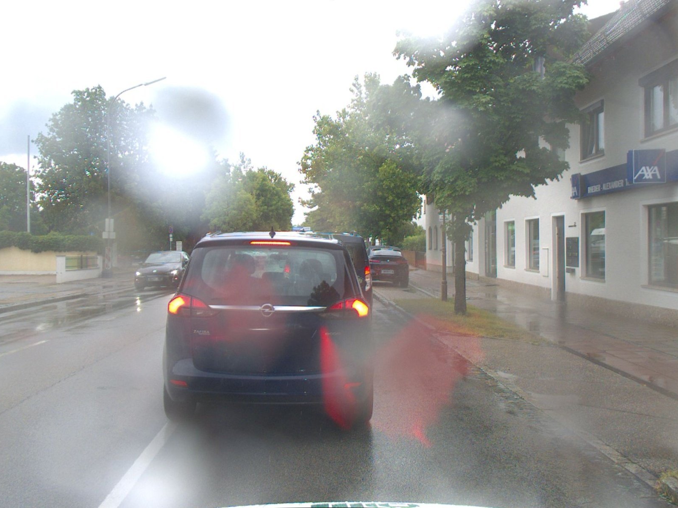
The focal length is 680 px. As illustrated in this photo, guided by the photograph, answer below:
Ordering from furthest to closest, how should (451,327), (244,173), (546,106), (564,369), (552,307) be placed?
(244,173), (552,307), (546,106), (451,327), (564,369)

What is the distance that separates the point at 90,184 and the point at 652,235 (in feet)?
112

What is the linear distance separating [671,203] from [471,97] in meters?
4.43

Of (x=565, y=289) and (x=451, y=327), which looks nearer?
(x=451, y=327)

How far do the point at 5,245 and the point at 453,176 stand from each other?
95.6 ft

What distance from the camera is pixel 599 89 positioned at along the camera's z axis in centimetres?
1660

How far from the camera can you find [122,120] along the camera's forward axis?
42.2 m

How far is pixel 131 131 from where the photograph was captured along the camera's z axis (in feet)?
138

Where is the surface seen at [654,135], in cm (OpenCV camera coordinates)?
(628, -224, 1369)

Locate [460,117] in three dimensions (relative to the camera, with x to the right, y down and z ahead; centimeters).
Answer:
(232, -249, 1305)

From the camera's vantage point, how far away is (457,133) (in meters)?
13.4

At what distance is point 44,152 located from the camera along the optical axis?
1605 inches

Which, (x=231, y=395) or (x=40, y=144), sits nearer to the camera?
(x=231, y=395)

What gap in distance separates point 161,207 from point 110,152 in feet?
17.8

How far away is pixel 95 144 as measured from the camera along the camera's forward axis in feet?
134

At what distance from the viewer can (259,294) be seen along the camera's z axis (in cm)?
525

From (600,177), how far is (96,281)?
77.5ft

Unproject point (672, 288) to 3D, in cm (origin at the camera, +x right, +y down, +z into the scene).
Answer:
(635, 62, 1312)

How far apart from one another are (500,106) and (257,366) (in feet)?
31.9

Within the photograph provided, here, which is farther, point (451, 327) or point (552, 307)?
point (552, 307)

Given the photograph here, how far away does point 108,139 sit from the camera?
138 ft

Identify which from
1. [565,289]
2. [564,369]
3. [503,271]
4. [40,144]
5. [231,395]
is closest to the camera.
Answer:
[231,395]

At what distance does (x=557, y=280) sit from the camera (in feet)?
66.3
